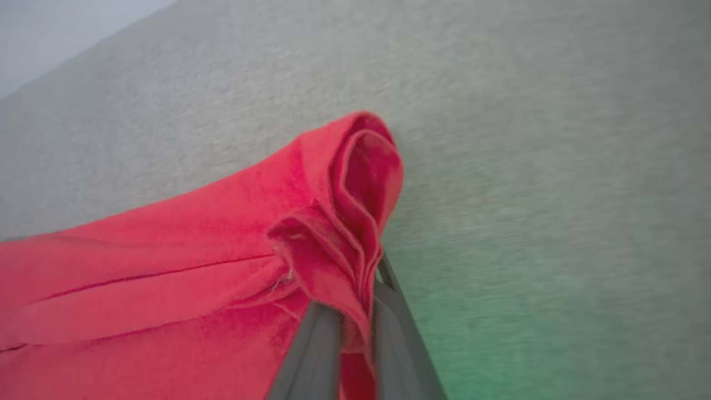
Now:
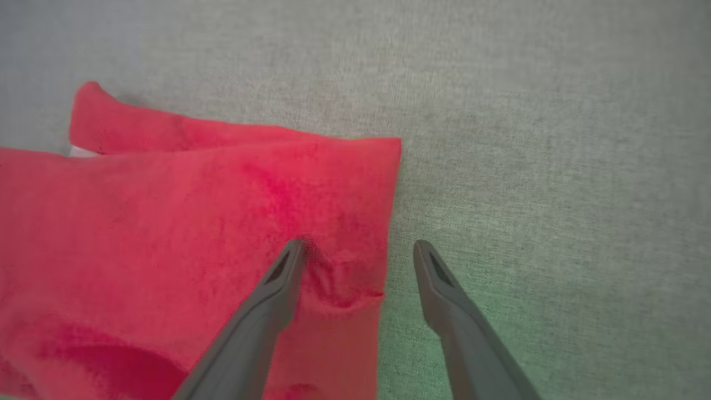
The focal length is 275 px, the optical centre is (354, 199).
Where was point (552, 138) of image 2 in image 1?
[272, 138]
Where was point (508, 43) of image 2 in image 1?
[238, 75]
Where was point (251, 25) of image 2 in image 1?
[71, 136]
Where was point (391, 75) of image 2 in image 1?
[157, 136]
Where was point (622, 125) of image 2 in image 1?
[327, 104]
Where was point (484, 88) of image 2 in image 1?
[221, 119]
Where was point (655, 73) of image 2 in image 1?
[353, 48]
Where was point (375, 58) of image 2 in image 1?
[147, 127]
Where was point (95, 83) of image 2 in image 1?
out of view
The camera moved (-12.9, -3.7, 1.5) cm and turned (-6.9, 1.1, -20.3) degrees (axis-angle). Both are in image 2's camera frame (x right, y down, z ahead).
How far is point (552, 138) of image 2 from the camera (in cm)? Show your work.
In image 1: (272, 138)
Lens distortion: small
Without the rotation = (272, 138) rotated by (6.9, -1.1, 20.3) degrees = (296, 75)
Parallax in x = 296 − 552 = -256 px
Pixels from centre = 296 − 354 = -58 px
Depth = (focal length × move right − pixels from centre × move ahead) / parallax = (275 × (-12.9) − (-58) × 1.5) / (-256) = (-3547.5 − (-87)) / (-256) = -3460.5 / (-256) = 13.5 cm
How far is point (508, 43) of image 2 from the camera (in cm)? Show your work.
In image 1: (238, 75)
Lens distortion: small
Without the rotation = (238, 75) rotated by (6.9, -1.1, 20.3) degrees = (284, -5)
Parallax in x = 284 − 508 = -224 px
Pixels from centre = 284 − 354 = -70 px
Depth = (focal length × move right − pixels from centre × move ahead) / parallax = (275 × (-12.9) − (-70) × 1.5) / (-224) = (-3547.5 − (-105)) / (-224) = -3442.5 / (-224) = 15.4 cm
